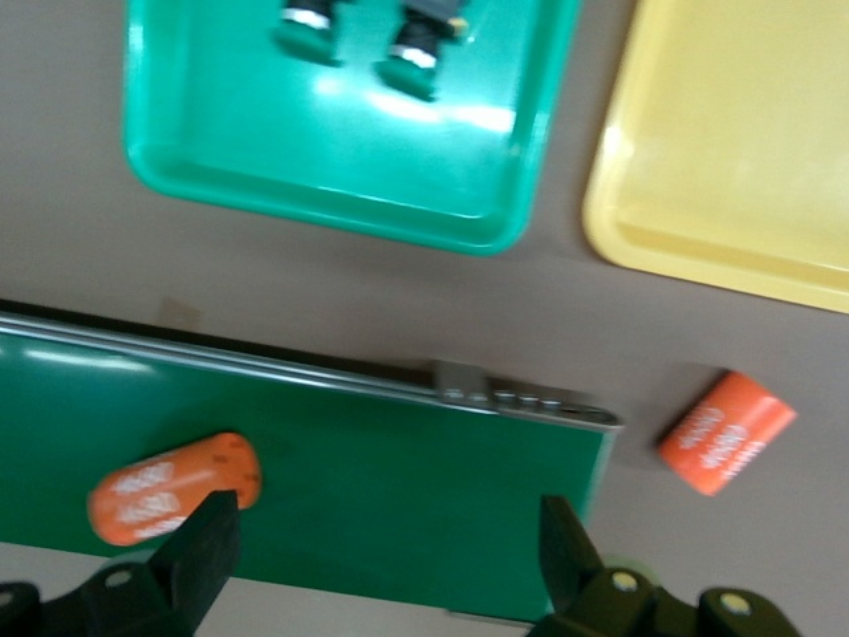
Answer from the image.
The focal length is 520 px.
### What's the approach-axis offset to the glossy yellow tray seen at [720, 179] from the fingertips? Give it in mm. Roughly is fine. Just the number.
184

### Where does the glossy yellow tray sit laterally compared with the fingertips? Give it in mm. Roughly is fine. Just the number. Positive means right.
+204

